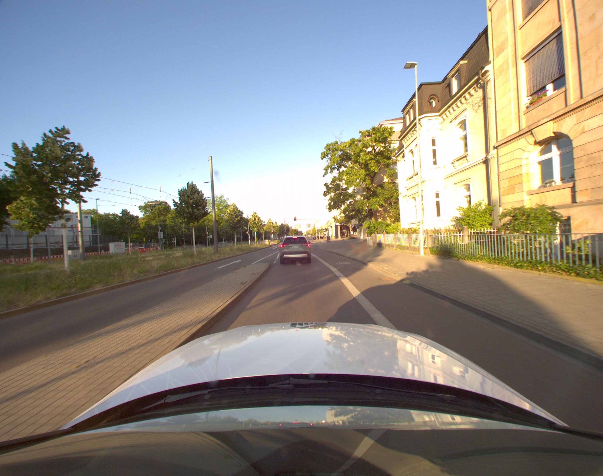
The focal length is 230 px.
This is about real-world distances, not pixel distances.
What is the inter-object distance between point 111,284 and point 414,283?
10360mm

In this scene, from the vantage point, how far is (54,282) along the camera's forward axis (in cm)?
756

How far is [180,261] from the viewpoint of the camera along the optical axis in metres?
15.4

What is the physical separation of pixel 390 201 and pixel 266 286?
94.3 feet

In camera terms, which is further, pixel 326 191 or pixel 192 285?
pixel 326 191

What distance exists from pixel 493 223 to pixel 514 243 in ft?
17.1

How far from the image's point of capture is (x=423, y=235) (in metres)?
12.4

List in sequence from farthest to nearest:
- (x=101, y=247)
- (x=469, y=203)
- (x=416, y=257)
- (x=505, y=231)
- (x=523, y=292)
(x=101, y=247)
(x=469, y=203)
(x=416, y=257)
(x=505, y=231)
(x=523, y=292)

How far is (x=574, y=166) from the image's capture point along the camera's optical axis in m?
8.26

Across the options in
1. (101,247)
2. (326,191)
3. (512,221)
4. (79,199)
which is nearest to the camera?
(512,221)

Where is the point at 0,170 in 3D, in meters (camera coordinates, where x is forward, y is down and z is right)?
(27.97, -8.04, -37.85)

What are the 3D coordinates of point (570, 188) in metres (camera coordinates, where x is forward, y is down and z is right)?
(8.60, -1.80, 10.08)

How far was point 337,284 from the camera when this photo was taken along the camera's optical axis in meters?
7.11

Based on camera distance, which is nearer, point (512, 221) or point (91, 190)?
point (512, 221)

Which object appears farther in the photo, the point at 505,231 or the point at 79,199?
the point at 79,199

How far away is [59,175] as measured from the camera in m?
8.43

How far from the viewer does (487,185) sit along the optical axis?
12491 millimetres

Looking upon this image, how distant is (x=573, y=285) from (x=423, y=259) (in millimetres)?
5664

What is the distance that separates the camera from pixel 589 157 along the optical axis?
25.7 feet

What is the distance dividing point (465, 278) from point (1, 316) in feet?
37.3

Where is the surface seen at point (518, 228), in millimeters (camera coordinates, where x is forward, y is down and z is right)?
(6910, -240, 6528)

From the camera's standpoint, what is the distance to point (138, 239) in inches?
2720

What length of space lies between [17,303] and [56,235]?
52657mm
